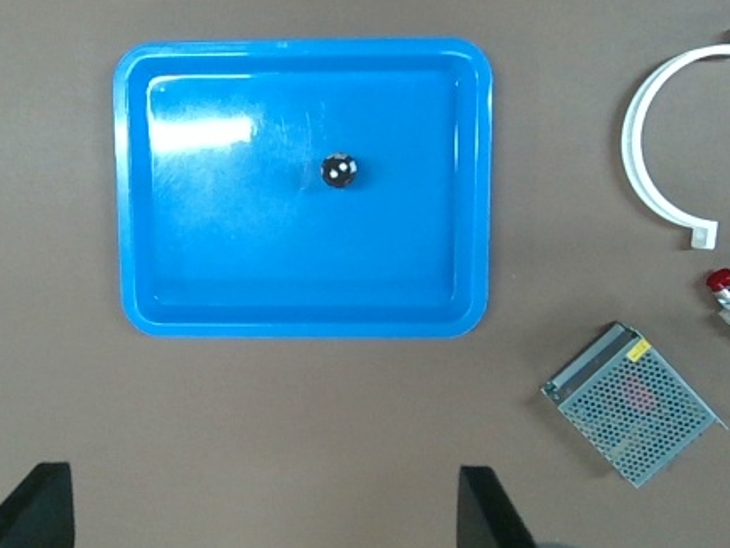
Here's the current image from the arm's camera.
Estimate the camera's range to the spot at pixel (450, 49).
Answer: 56.6 centimetres
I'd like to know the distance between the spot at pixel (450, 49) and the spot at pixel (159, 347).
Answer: 38.5 centimetres
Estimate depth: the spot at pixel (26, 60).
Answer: 57.3 centimetres
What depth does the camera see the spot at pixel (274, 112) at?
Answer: 59.5 centimetres
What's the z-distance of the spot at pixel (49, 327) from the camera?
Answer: 61.5 centimetres
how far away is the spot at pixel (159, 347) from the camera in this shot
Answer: 62.5 centimetres
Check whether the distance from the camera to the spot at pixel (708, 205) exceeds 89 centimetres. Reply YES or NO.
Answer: NO
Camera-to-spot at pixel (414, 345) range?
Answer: 63.9 centimetres
